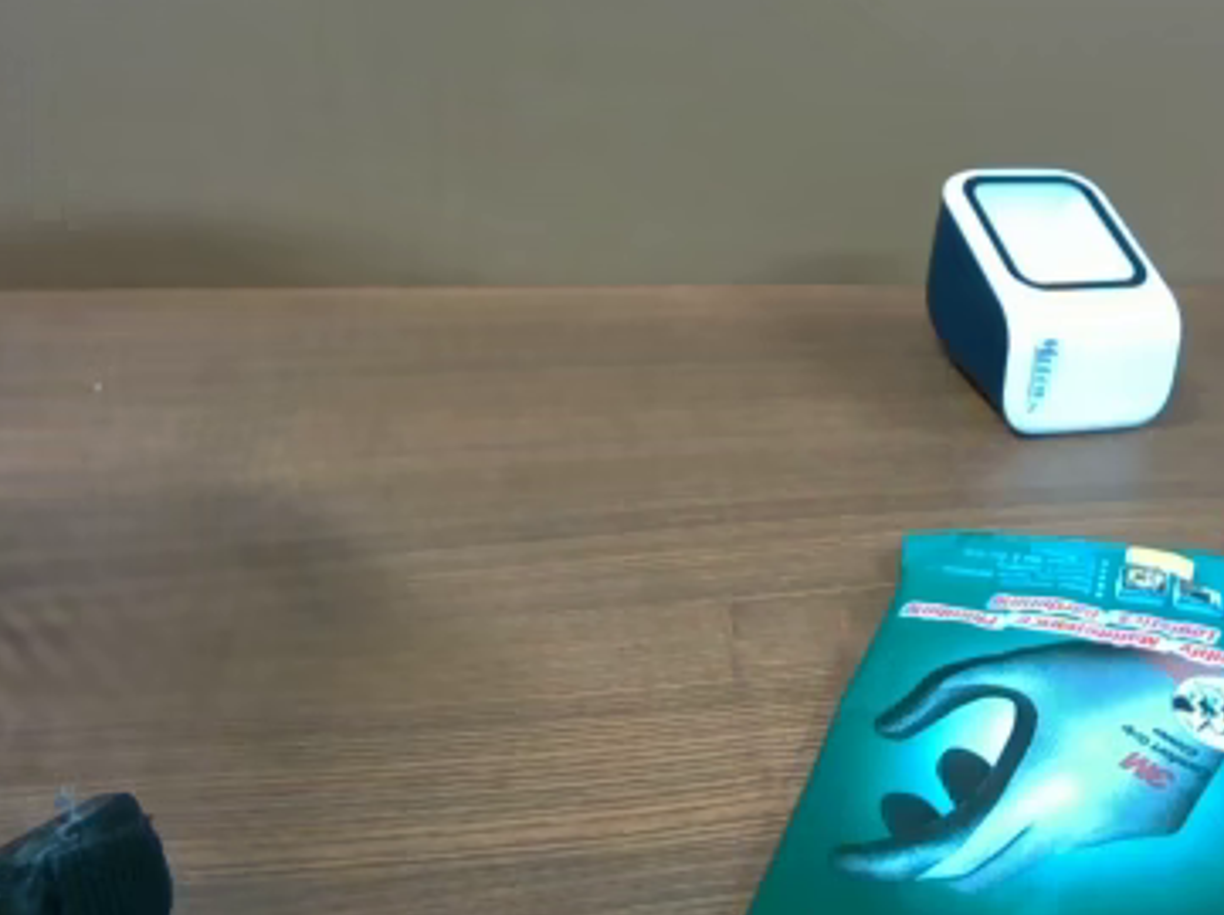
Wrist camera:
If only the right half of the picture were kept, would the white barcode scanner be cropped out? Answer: no
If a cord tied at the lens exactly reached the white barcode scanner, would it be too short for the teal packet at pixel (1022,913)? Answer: no
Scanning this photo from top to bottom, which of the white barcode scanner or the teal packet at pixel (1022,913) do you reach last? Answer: the teal packet
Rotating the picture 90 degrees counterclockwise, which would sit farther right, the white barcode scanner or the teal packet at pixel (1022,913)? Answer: the teal packet
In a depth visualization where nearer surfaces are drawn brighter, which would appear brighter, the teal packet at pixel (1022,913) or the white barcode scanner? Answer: the teal packet
